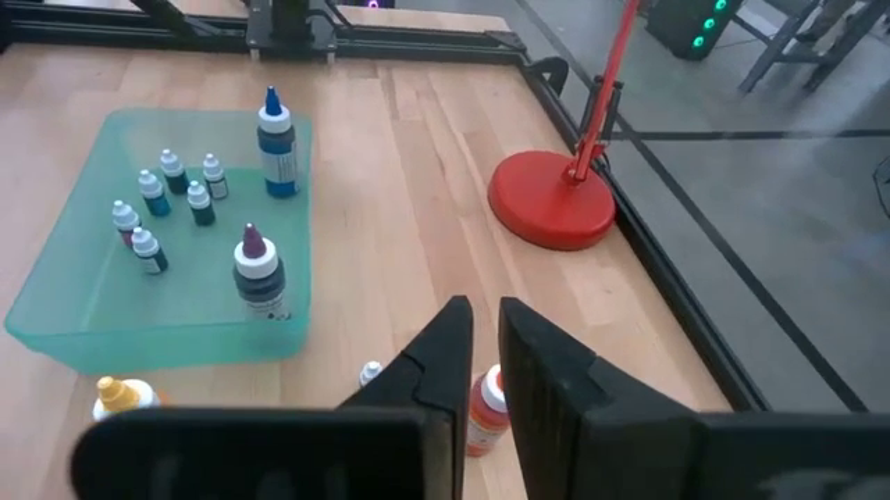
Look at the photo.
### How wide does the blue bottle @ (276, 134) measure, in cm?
3.3 cm or so.

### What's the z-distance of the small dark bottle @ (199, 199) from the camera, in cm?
Roughly 41.3 cm from the viewpoint.

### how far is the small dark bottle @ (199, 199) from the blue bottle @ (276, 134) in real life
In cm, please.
9.2 cm or so.

